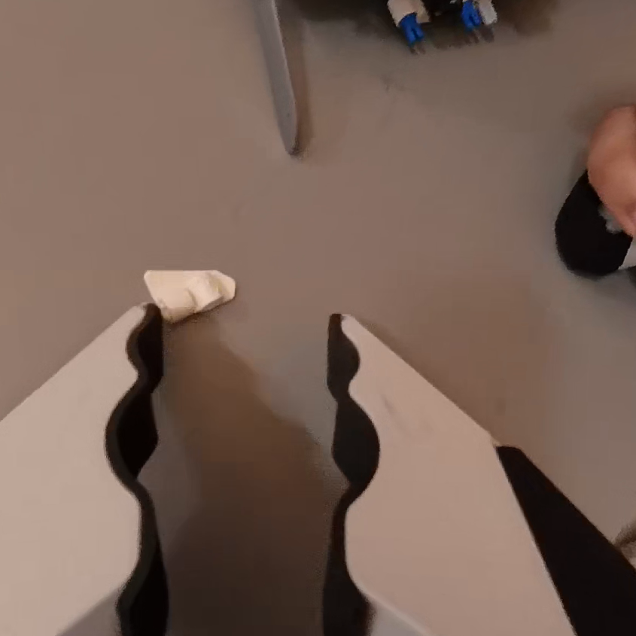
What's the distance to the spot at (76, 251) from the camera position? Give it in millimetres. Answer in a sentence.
The depth of the spot at (76, 251) is 148 millimetres.

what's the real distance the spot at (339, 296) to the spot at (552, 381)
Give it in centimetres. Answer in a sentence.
The distance separating the spot at (339, 296) and the spot at (552, 381) is roughly 8 centimetres.

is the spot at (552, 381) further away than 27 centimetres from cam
no

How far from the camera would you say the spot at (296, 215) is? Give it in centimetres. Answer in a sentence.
From the viewpoint of this photo, the spot at (296, 215) is 18 centimetres away.

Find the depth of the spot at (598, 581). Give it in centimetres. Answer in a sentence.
The spot at (598, 581) lies at roughly 7 centimetres from the camera.

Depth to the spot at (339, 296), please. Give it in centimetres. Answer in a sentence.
In camera coordinates, the spot at (339, 296) has a depth of 18 centimetres.

